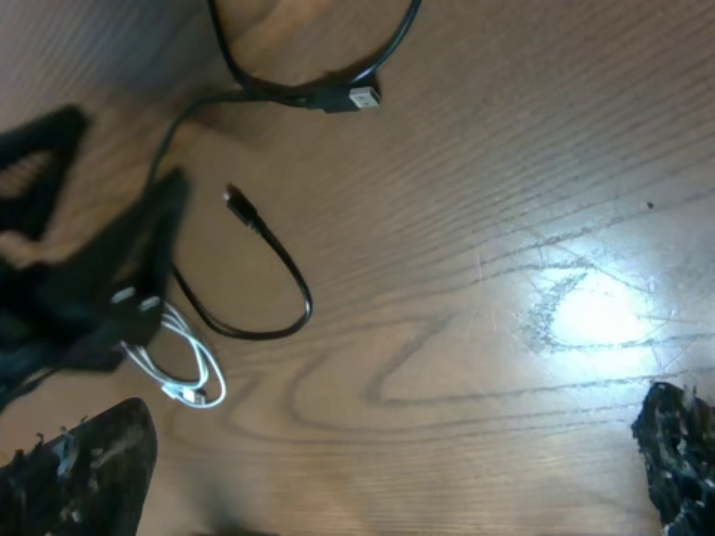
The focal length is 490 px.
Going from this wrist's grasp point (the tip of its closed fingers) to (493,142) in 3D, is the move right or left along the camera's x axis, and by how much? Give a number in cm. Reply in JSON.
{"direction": "right", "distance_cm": 6.3}

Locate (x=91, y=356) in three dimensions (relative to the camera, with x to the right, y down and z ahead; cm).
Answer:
(-11.7, 3.9, 21.9)

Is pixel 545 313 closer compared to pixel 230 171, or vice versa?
pixel 545 313

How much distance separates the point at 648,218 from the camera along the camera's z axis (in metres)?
0.216

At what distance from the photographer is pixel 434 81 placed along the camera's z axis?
23.7 cm

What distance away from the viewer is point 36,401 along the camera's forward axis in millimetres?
711

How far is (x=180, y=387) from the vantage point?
483 millimetres

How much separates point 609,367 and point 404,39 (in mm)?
204

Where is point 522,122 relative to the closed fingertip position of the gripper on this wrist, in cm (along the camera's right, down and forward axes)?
(7.4, -10.3, 13.0)

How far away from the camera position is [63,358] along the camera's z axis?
0.207 metres

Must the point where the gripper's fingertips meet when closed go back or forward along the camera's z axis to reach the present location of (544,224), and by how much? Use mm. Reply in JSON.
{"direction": "forward", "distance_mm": 146}

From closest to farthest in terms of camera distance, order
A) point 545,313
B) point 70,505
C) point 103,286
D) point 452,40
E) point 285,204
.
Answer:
1. point 70,505
2. point 103,286
3. point 452,40
4. point 545,313
5. point 285,204

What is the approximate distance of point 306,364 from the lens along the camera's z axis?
0.382 meters

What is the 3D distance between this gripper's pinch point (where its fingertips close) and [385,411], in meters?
0.278

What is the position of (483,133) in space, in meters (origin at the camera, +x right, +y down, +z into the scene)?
(0.063, -0.067, 0.236)

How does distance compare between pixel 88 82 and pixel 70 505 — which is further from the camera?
pixel 88 82

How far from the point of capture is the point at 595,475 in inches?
11.62

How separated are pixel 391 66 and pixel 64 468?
22.5 cm

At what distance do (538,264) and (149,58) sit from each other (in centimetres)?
27.6

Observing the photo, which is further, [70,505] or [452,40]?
[452,40]

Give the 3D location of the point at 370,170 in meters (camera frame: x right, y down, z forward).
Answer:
(0.008, -0.056, 0.277)

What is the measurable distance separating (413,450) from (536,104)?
0.264m

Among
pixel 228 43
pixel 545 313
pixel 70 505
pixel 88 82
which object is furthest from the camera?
pixel 88 82

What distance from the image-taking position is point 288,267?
34.3 centimetres

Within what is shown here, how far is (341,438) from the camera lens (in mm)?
403

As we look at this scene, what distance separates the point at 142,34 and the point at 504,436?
0.352 meters

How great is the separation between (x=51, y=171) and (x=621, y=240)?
0.292 metres
